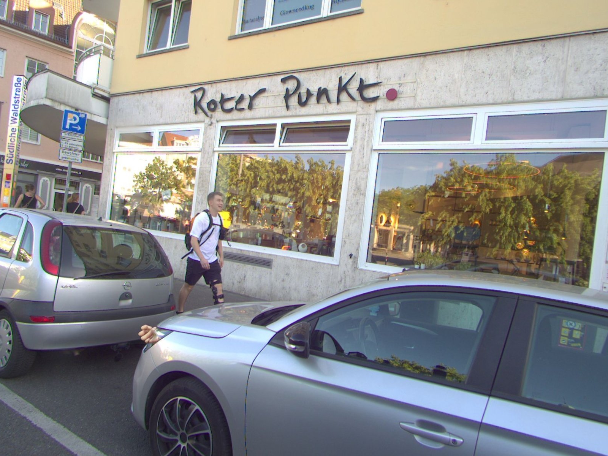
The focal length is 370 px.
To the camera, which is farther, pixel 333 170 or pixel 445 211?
pixel 445 211

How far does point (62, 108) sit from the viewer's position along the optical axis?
9216mm

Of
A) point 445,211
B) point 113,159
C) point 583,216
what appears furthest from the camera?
point 445,211

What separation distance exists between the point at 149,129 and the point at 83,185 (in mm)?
19154

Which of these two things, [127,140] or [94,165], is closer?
[127,140]

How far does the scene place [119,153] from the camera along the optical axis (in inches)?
388

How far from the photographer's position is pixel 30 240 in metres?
3.33

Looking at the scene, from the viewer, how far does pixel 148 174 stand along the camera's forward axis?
11.0 metres

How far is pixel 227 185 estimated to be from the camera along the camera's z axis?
866 cm

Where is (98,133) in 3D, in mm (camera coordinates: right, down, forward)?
(-6193, -2736, 11166)

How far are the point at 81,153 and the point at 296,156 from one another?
4.36 metres

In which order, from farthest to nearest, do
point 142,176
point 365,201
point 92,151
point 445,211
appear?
point 445,211 → point 92,151 → point 142,176 → point 365,201

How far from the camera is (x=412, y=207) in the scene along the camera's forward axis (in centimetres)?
1144

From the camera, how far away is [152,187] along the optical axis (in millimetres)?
11165

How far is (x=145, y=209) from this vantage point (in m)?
9.97

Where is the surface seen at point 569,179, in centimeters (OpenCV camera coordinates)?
(660, -114, 958)

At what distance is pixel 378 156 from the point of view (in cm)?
641

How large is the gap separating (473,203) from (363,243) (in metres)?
11.2

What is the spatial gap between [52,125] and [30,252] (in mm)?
10115

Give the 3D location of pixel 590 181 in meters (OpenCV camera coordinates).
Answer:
(5.33, -0.83, 7.18)

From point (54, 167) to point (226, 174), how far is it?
69.5 feet

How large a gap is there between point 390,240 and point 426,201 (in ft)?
29.7

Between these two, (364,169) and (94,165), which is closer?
(364,169)
